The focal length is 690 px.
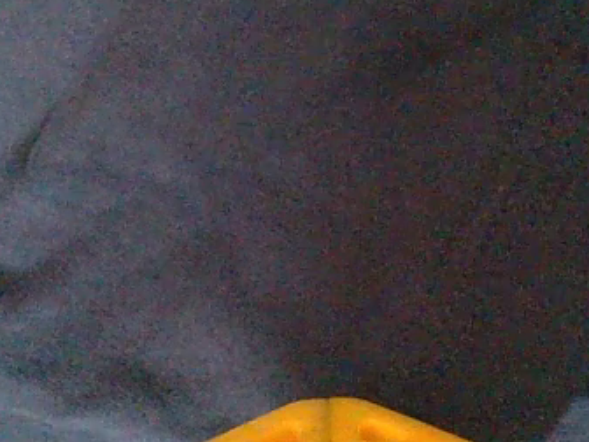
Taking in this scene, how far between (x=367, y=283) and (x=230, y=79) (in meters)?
0.036

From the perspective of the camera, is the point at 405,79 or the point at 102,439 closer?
the point at 405,79

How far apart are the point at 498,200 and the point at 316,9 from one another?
37 millimetres

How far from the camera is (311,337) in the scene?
0.105 meters

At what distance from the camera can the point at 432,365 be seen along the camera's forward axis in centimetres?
10.1

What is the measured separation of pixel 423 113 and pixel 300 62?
1.9cm

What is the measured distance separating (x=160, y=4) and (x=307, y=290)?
49mm

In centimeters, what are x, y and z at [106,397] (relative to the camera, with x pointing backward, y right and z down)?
(-11.0, -2.9, 2.7)

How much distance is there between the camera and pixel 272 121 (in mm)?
101

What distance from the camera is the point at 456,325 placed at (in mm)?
99

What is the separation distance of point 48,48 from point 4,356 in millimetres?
51

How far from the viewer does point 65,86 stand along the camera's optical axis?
116 mm

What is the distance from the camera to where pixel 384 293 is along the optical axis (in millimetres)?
101

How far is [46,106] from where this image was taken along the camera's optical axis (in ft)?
0.387

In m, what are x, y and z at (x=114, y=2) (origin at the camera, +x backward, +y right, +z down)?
(-0.108, -0.029, -0.035)

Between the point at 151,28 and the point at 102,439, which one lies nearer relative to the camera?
the point at 151,28

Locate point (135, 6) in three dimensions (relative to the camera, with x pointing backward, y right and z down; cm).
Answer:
(-10.5, -2.5, -3.4)

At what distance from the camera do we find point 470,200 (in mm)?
95

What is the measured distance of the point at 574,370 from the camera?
0.316 ft

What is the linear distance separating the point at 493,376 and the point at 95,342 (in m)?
0.061
